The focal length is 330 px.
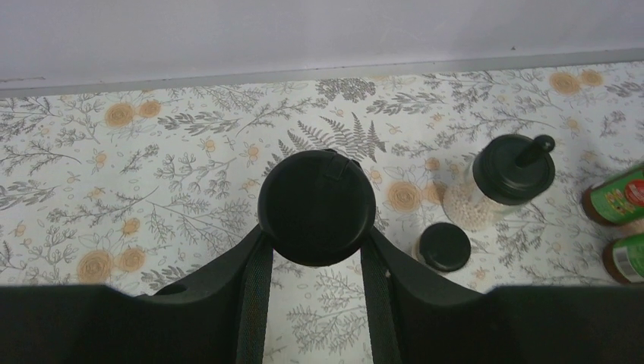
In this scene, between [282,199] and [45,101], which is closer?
[282,199]

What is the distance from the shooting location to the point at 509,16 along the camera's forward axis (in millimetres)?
416

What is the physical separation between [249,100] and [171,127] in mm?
109

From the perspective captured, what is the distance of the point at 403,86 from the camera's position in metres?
0.450

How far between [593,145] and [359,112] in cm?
30.1

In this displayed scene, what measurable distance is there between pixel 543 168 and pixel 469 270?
0.443 ft

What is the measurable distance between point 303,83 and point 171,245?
10.62 inches

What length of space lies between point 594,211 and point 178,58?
547 millimetres

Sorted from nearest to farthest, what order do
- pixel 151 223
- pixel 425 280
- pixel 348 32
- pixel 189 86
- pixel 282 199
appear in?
pixel 425 280, pixel 282 199, pixel 151 223, pixel 348 32, pixel 189 86

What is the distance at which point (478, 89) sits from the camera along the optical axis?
447 mm

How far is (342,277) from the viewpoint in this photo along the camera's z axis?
354mm

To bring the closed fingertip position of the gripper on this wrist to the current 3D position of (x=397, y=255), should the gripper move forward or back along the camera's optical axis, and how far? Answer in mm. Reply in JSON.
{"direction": "back", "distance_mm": 48}

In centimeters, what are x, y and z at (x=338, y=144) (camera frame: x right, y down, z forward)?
(1.9, -5.2, 41.7)

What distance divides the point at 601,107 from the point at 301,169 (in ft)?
1.664

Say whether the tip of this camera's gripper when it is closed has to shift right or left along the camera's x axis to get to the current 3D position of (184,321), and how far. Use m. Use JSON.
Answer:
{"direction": "left", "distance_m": 0.018}

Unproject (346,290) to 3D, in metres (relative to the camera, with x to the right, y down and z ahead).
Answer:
(0.025, 0.112, 0.349)

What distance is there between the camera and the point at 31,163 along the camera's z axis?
0.410 metres

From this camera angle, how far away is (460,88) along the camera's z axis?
0.448 metres

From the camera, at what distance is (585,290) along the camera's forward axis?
35mm

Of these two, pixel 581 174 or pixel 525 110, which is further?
pixel 525 110

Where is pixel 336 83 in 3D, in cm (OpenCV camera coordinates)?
(1.8, -14.3, 45.4)

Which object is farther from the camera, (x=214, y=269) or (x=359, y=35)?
(x=359, y=35)

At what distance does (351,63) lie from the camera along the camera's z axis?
1.543 ft

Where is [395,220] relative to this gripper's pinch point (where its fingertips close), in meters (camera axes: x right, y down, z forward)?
(0.085, 0.022, 0.228)

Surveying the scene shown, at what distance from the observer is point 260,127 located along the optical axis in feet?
1.402

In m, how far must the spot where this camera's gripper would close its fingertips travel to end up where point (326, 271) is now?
0.220

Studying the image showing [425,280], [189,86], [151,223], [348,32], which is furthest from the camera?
[189,86]
